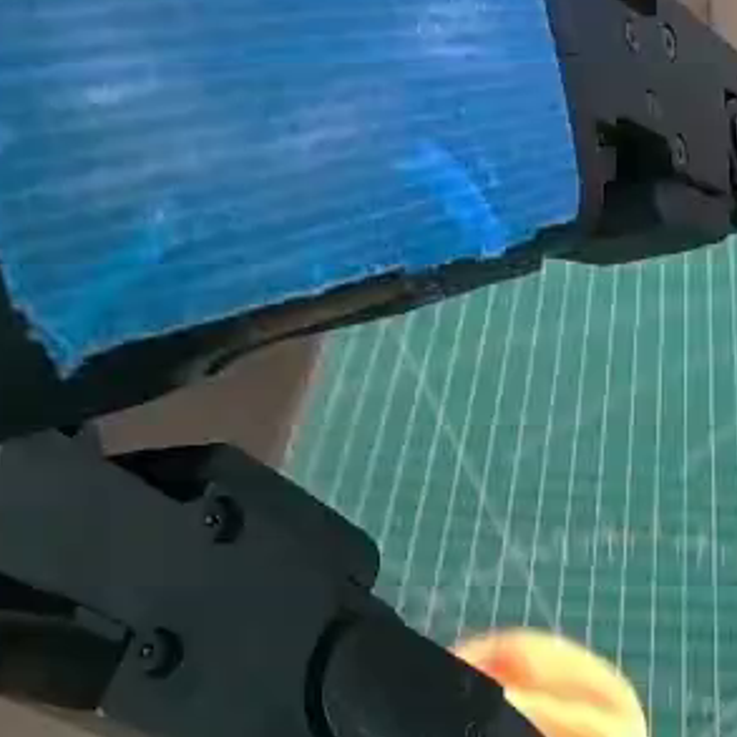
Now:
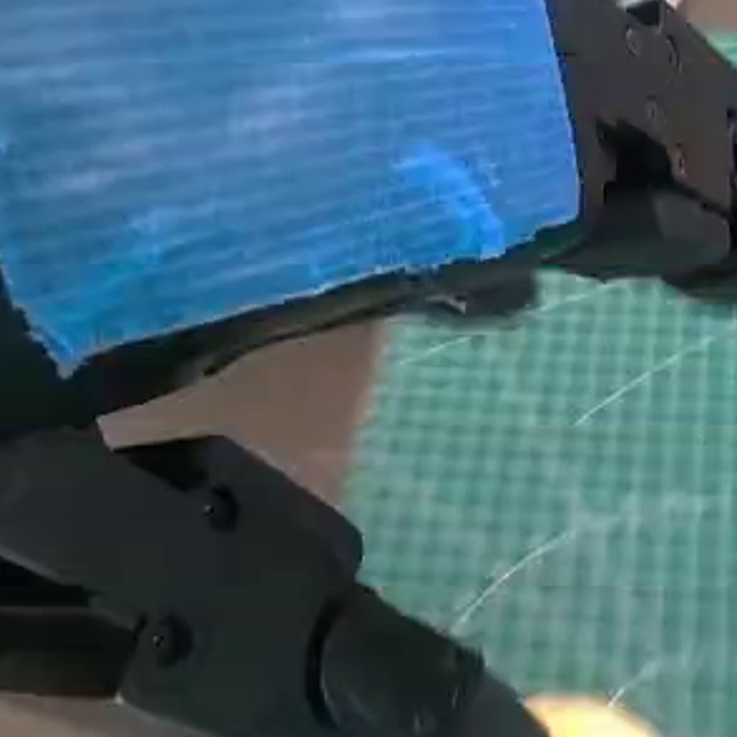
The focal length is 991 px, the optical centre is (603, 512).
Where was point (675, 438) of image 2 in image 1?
[603, 477]
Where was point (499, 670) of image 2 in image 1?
hidden
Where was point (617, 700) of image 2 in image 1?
hidden
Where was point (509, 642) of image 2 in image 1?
hidden
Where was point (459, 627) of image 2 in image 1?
hidden
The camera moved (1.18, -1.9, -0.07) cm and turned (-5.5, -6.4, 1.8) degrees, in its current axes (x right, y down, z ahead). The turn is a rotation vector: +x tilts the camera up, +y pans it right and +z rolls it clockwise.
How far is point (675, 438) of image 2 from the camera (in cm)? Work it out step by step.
In image 1: (603, 477)
Lens distortion: small
Without the rotation = (603, 477) rotated by (5.5, 6.4, -1.8) degrees = (712, 379)
Shift in y = 379 - 438 = -59 px
Pixels from centre = 379 - 512 = -133 px
Depth = (focal length × move down - pixels from centre × move ahead) / shift = (991 × (-1.9) - (-133) × (-0.07)) / (-59) = (-1882.9 - 9.31) / (-59) = -1892.21 / (-59) = 32.1 cm
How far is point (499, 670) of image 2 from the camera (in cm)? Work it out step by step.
In image 1: hidden, so can't triangulate
Estimated depth ≈ 27.7 cm
